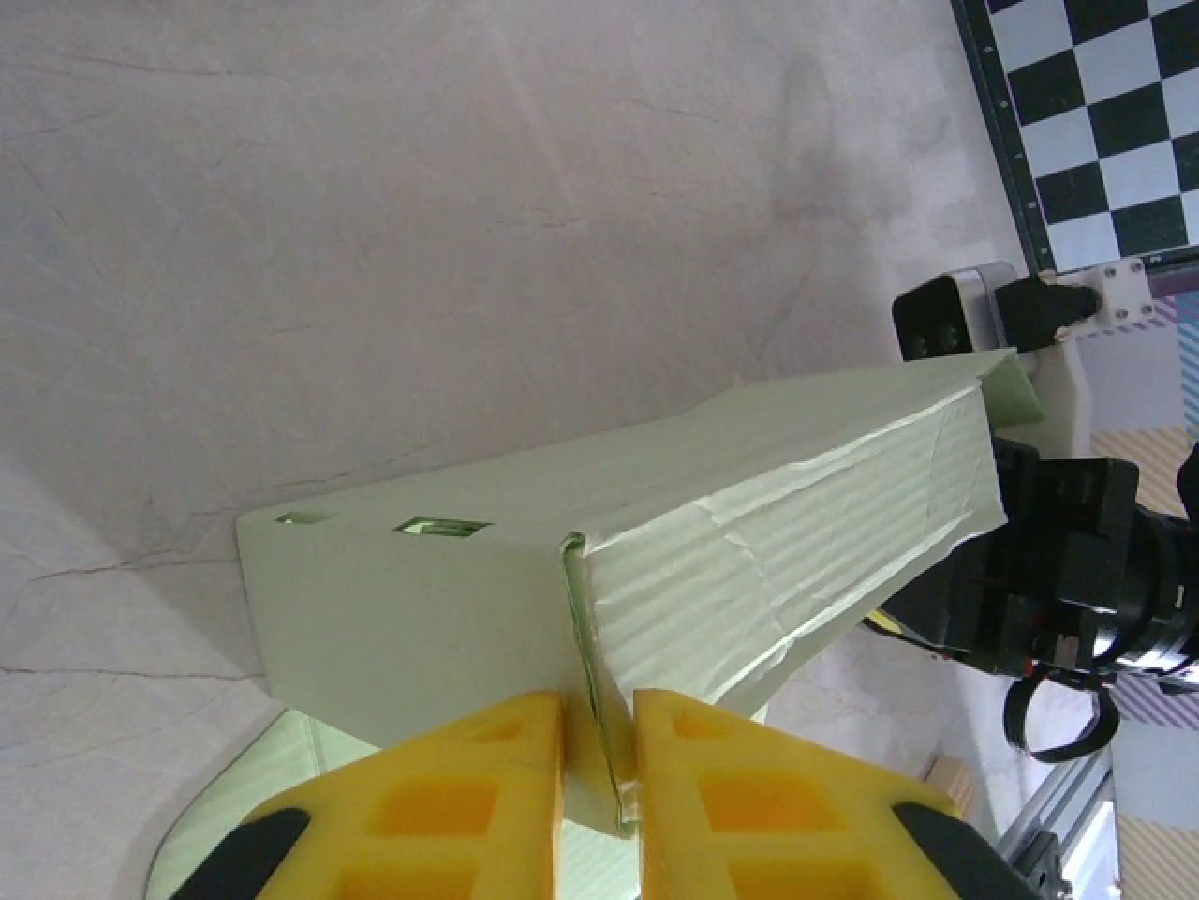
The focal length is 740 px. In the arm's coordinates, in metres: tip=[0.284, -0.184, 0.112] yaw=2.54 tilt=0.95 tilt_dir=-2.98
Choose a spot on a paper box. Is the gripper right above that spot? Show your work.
Paper box: pixel (688, 552)
Going straight down, the gripper lands at: (431, 695)
Error right in the image ≈ 0.016 m
Error up in the image ≈ 0.022 m
Image right, in the arm's axes = (cos(yaw), sin(yaw)) = (cos(2.54), sin(2.54)) = (-0.824, 0.566)
Image up, in the arm's axes = (-sin(yaw), cos(yaw)) = (-0.566, -0.824)
Move = error right × image right + error up × image up = 0.016 × (-0.824, 0.566) + 0.022 × (-0.566, -0.824) = (-0.026, -0.009) m
Goal = tip + move = (0.284, -0.184) + (-0.026, -0.009) = (0.258, -0.193) m
Distance to move = √((-0.026)² + (-0.009)²) = 0.028 m
Lined up (within 0.02 m)? 0.028 ≥ 0.02, so no
